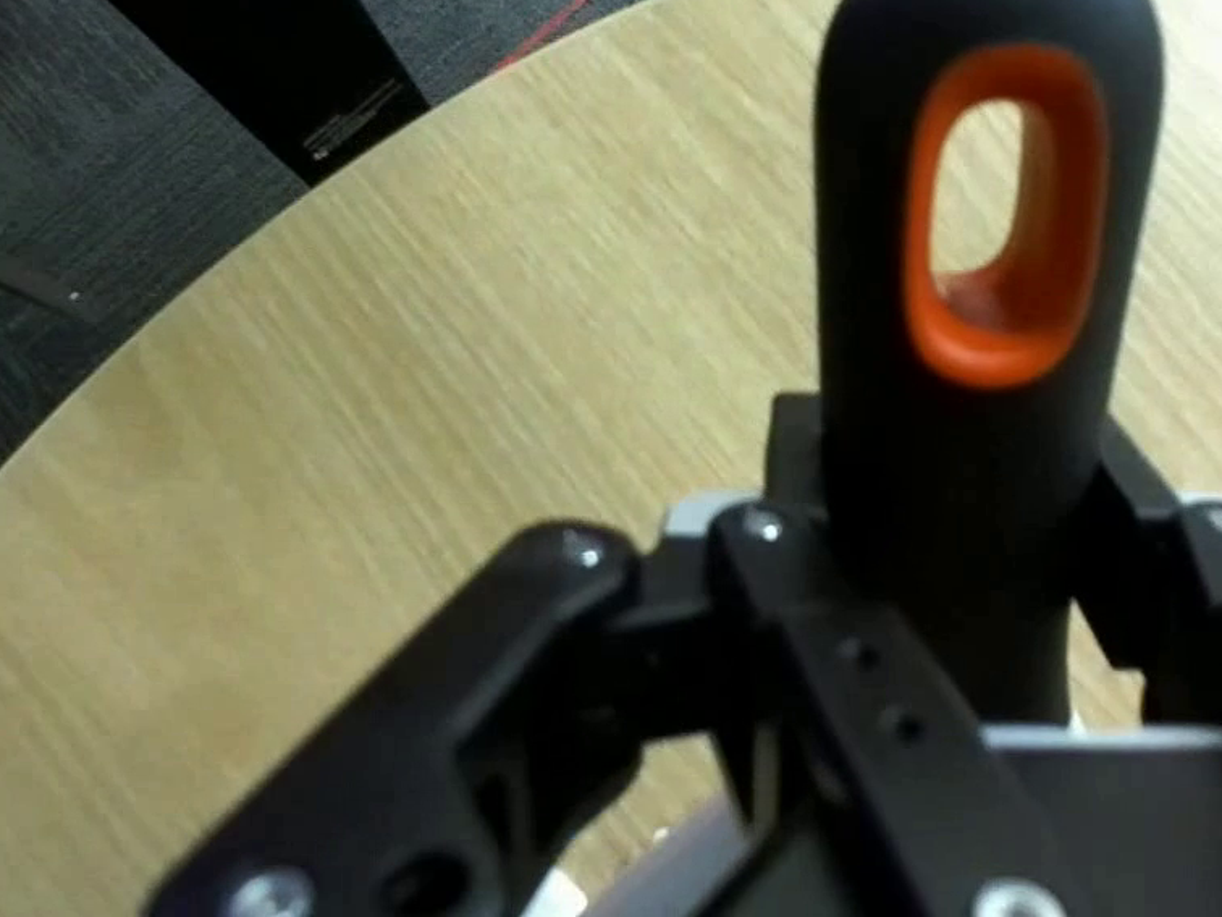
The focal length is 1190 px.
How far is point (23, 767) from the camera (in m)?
0.30
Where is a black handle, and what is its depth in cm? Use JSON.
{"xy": [996, 13], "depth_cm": 10.0}
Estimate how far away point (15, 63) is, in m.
1.22
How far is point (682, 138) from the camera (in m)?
0.34
